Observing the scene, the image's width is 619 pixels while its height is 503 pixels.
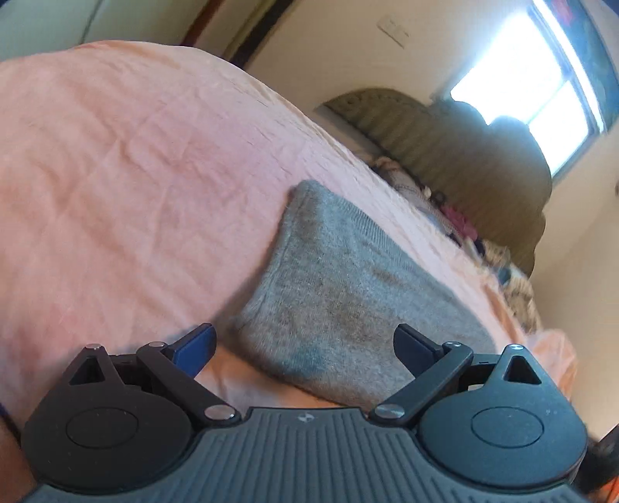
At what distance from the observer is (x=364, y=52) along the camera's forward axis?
1.060 meters

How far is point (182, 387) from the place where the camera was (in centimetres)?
6.8

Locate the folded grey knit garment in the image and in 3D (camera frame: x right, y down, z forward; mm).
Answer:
(341, 293), at (31, 31, 249)

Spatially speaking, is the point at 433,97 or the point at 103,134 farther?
the point at 433,97

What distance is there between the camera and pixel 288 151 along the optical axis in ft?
1.323

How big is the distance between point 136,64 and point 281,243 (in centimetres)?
33.5

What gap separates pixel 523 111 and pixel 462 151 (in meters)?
0.542

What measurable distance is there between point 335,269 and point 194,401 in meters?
0.214

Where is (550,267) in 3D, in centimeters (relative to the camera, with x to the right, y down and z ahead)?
(209.0, 8.4, 180.5)

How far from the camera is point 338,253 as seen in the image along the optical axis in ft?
0.952

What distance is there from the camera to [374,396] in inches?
7.34

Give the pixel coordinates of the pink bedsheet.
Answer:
[115, 174]

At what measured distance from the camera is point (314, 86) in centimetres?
117.0

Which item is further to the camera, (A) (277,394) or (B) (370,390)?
(B) (370,390)

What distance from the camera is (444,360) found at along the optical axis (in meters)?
0.083

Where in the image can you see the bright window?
[542,96]

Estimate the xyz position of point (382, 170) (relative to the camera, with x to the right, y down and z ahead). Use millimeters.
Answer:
(350, -396, 1234)

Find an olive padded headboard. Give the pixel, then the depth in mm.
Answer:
[464, 154], 1309 mm

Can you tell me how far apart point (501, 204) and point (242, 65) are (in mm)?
1614

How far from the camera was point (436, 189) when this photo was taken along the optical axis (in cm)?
145.0

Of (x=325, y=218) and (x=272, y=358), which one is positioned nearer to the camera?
(x=272, y=358)
